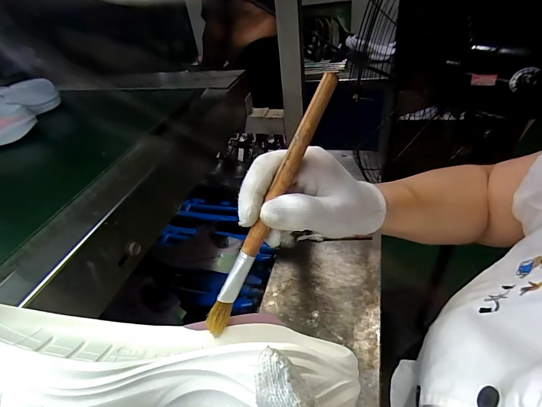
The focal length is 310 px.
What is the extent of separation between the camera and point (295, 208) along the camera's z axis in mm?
192

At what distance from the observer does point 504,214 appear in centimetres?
31.4

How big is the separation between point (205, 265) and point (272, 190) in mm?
606

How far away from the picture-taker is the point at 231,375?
0.164 meters

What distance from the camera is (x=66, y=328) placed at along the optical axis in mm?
203

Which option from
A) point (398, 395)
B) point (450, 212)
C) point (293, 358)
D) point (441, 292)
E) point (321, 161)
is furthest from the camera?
point (441, 292)

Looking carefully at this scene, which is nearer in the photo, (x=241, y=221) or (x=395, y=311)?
(x=241, y=221)

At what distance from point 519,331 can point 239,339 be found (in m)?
0.196

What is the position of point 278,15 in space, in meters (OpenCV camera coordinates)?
(0.013, -0.315, 0.518)

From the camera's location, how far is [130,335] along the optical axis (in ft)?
0.703

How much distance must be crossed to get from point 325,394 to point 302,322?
0.451m

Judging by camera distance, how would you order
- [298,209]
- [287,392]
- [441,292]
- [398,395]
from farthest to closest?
[441,292], [398,395], [298,209], [287,392]

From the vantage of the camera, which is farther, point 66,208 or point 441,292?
point 441,292

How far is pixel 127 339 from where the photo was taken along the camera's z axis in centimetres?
21.2

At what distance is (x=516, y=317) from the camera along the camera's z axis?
0.217 metres

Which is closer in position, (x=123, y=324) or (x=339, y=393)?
(x=339, y=393)

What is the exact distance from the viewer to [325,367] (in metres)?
0.174

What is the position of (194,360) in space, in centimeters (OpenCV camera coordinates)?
(-4.0, 8.2, 16.2)

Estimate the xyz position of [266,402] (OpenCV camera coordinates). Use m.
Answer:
(-0.002, 0.095, 0.146)

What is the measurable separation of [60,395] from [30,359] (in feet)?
0.066

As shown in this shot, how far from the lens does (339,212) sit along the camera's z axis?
21.2 centimetres

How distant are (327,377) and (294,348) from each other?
0.025m

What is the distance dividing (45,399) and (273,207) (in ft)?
0.455
